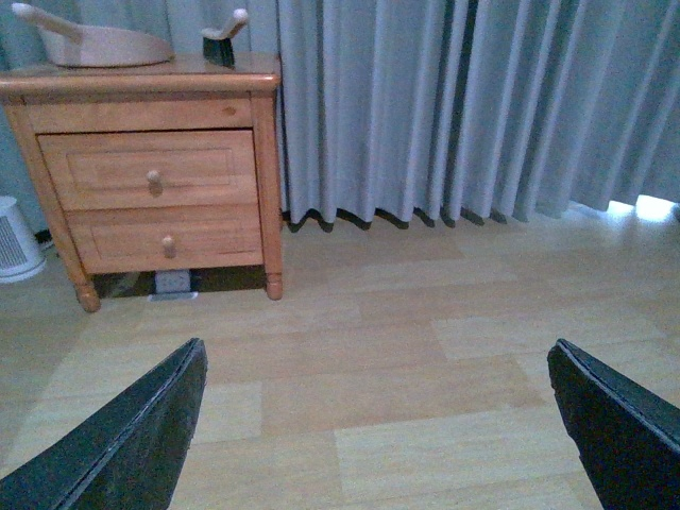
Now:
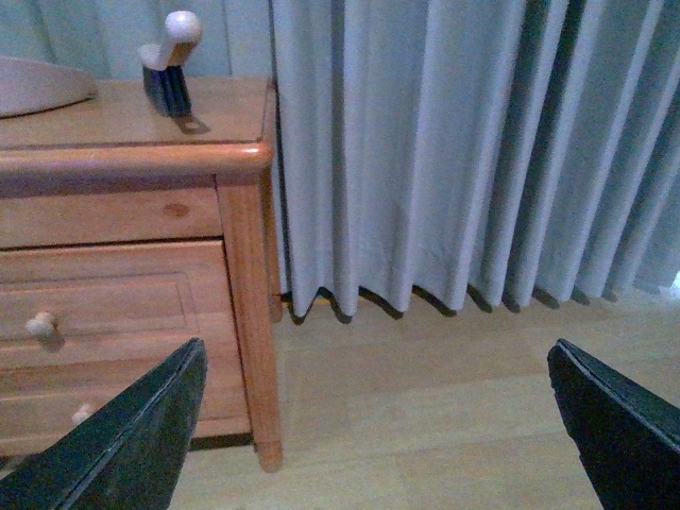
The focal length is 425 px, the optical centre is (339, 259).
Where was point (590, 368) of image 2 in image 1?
on the gripper
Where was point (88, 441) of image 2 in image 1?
on the gripper
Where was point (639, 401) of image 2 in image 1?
on the gripper
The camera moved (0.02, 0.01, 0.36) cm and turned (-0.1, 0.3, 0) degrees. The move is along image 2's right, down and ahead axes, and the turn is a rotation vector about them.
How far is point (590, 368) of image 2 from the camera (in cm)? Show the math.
In image 1: it moves with the camera, so can't triangulate
Estimated depth: about 8.7 cm
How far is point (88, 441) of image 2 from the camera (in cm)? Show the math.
In image 1: it moves with the camera, so can't triangulate
Estimated depth: about 6.7 cm
